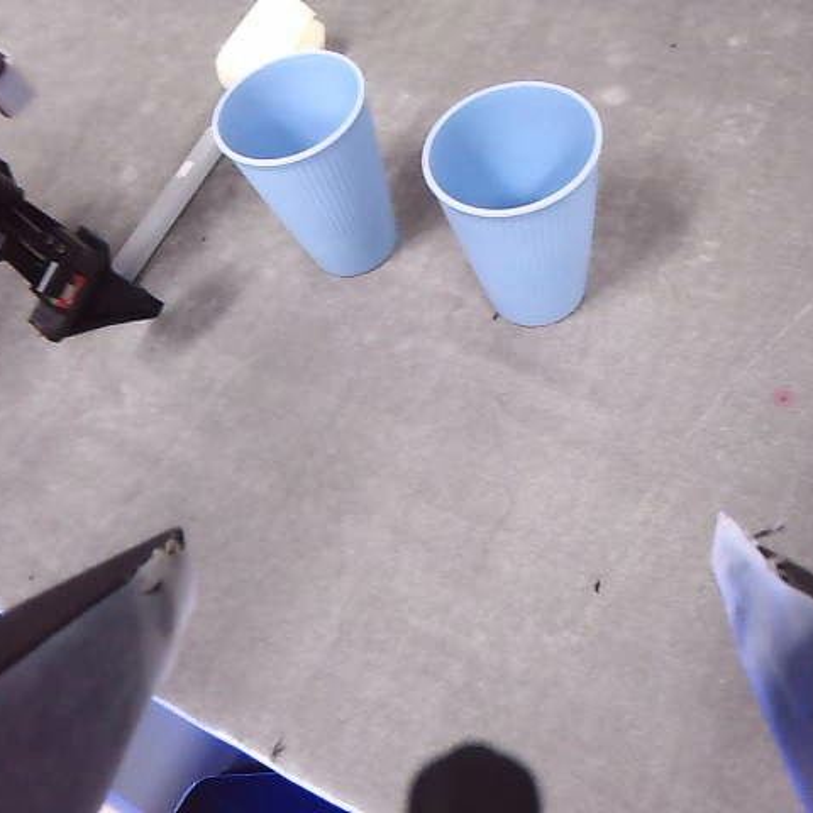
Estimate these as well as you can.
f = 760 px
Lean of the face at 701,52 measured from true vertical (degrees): 90°
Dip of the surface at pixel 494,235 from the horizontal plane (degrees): 84°
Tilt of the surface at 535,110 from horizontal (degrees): 75°
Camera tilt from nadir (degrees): 32°
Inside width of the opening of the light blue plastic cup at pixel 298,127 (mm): 73 mm
